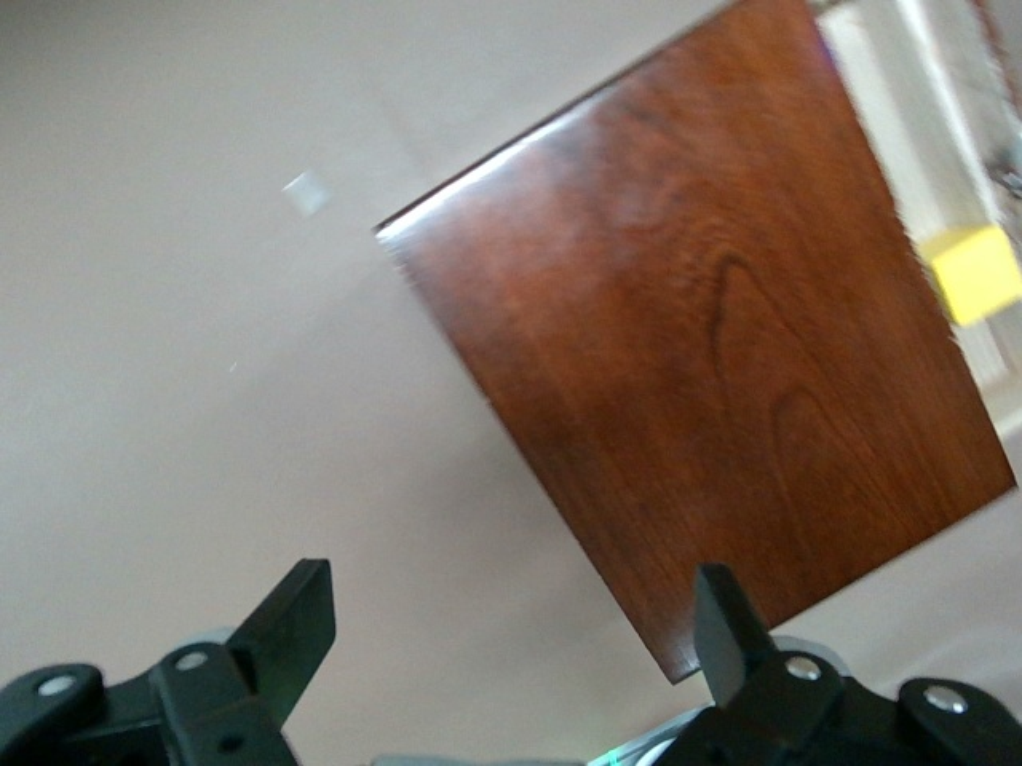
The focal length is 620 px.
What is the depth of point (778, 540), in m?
0.383
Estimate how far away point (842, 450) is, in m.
0.372
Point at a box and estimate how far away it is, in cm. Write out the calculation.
Pixel: (719, 367)
Edges: (579, 101), (875, 567)
Size in the image = sqrt((875 - 579)**2 + (567 - 101)**2) = 552 px
Physical size ~ 33.4 cm
Distance from the camera = focal length * physical size / size in the image = 620 * 33.4 / 552 = 37.5 cm
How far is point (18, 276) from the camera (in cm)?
51.9
